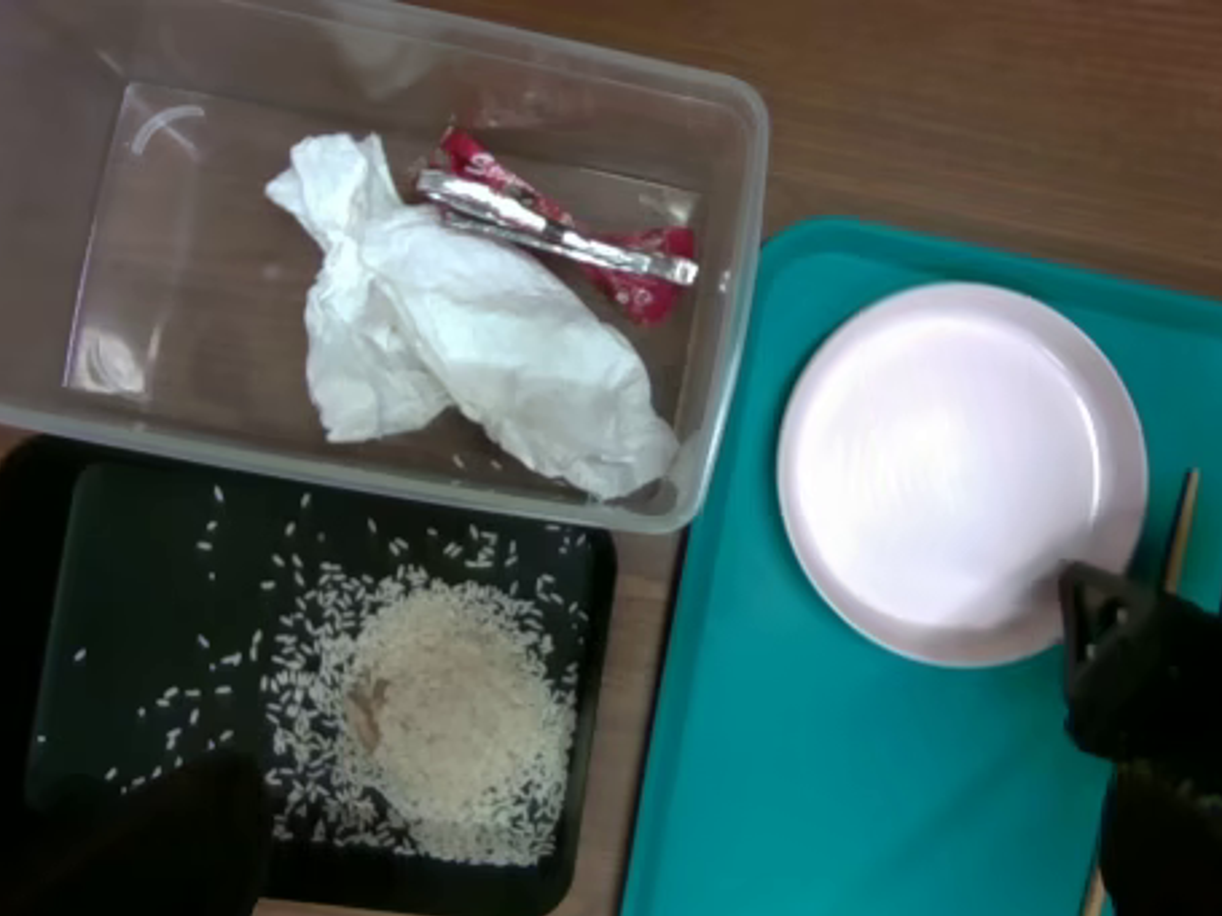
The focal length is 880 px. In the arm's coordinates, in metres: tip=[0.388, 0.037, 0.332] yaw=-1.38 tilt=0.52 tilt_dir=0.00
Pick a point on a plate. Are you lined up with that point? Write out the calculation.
Plate: pixel (960, 447)
Where the gripper would land: (617, 592)
Offset right in the image: about 0.172 m
Offset up in the image: about 0.075 m
Image right, in the arm's axes = (cos(yaw), sin(yaw)) = (cos(-1.38), sin(-1.38)) = (0.190, -0.982)
Image up, in the arm's axes = (-sin(yaw), cos(yaw)) = (0.982, 0.190)
Move = offset right * image right + offset up * image up = 0.172 * (0.190, -0.982) + 0.075 * (0.982, 0.190) = (0.106, -0.155) m
Target = tip + move = (0.388, 0.037) + (0.106, -0.155) = (0.494, -0.118) m
Length of the move = sqrt(0.106^2 + (-0.155)^2) = 0.188 m
Lined up (within 0.02 m)? 0.188 >= 0.02, so no
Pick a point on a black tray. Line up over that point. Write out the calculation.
Black tray: pixel (22, 675)
Where the gripper would land: (617, 592)
Offset right in the image: about -0.270 m
Offset up in the image: about -0.039 m
Image right, in the arm's axes = (cos(yaw), sin(yaw)) = (cos(-1.38), sin(-1.38)) = (0.190, -0.982)
Image up, in the arm's axes = (-sin(yaw), cos(yaw)) = (0.982, 0.190)
Move = offset right * image right + offset up * image up = -0.270 * (0.190, -0.982) + (-0.039) * (0.982, 0.190) = (-0.090, 0.258) m
Target = tip + move = (0.388, 0.037) + (-0.090, 0.258) = (0.298, 0.295) m
Length of the move = sqrt((-0.090)^2 + 0.258^2) = 0.273 m
Lined up to begin with (within 0.02 m)? 0.273 >= 0.02, so no
